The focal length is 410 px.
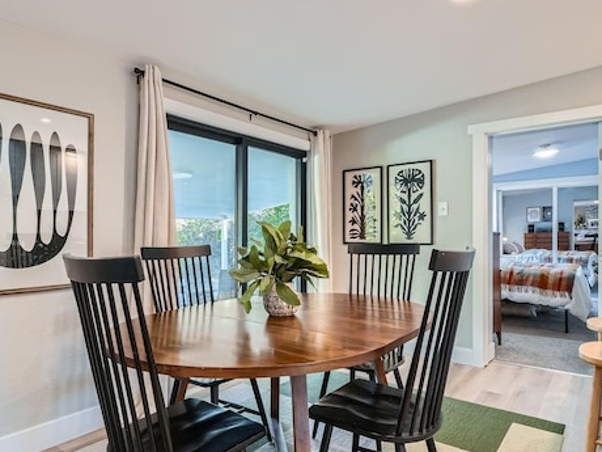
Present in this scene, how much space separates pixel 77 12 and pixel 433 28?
1.88 metres

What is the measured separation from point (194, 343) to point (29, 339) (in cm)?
133

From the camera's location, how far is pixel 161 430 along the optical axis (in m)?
1.11

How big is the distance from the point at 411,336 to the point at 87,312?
3.58 ft

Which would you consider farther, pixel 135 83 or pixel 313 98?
pixel 313 98

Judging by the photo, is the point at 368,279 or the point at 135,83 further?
the point at 368,279

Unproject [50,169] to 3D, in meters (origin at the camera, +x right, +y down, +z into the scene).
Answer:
(-1.38, -0.31, 2.21)

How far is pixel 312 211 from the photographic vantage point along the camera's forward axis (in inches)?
166

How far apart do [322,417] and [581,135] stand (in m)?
5.84

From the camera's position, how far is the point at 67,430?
2223 millimetres

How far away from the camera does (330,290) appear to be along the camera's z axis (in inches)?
168

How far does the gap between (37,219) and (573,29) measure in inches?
126

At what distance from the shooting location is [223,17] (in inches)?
85.3

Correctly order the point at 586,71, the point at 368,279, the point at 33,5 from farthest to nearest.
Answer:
1. the point at 368,279
2. the point at 586,71
3. the point at 33,5

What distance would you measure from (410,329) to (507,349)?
9.90 ft

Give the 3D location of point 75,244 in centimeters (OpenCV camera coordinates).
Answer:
(-129, 11, 229)

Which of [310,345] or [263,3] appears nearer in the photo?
[310,345]

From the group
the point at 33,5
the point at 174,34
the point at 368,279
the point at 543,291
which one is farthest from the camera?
the point at 543,291

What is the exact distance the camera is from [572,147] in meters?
6.43

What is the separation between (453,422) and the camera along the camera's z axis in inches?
96.9

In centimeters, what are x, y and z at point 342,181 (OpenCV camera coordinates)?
(43, -47, 439)

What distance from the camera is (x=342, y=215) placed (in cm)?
438

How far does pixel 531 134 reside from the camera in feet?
17.5
